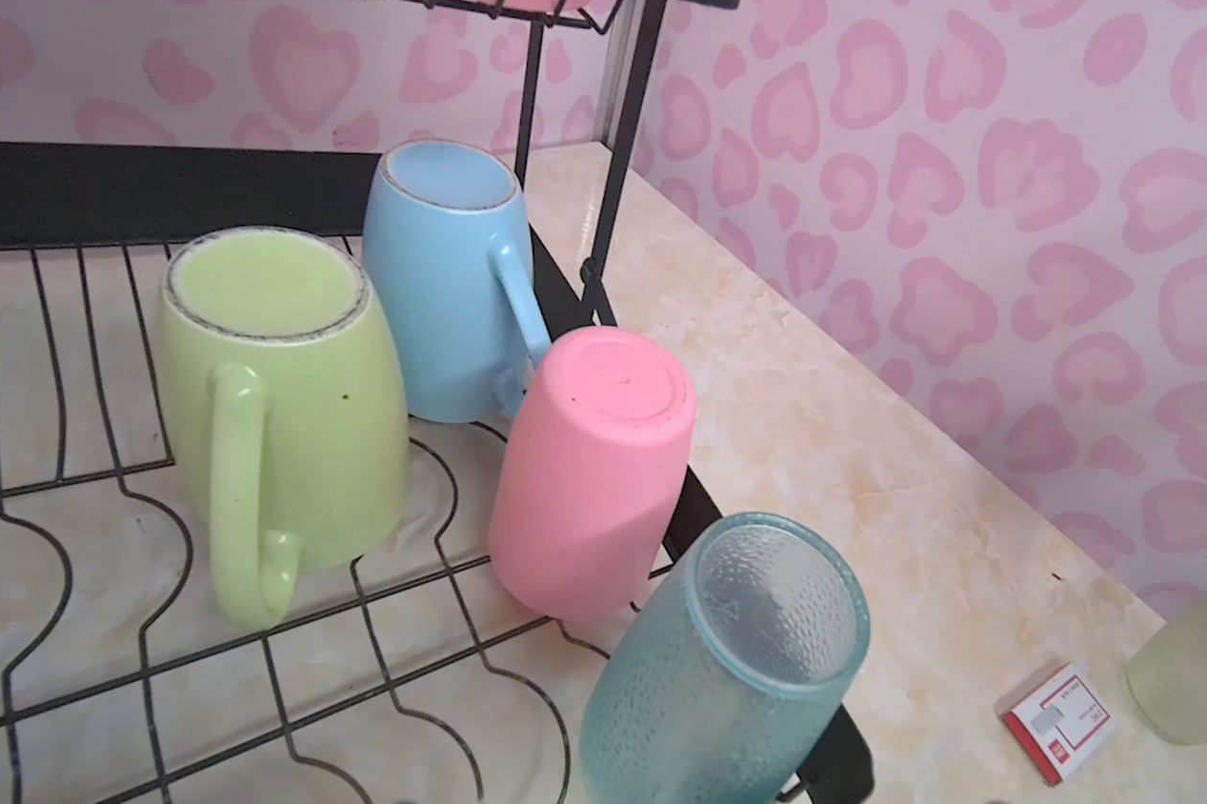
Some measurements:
If the camera turned away from the yellow-green mug near (279, 398) by mistake, from which edge of the view would the yellow-green mug near (279, 398) leave, right or left? Format: JSON -> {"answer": "left"}
Which side of the teal tumbler near (725, 687), left or right as the camera sees it, would you poke so that it slides closer to the yellow-green mug near (279, 398)? Format: JSON -> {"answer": "right"}
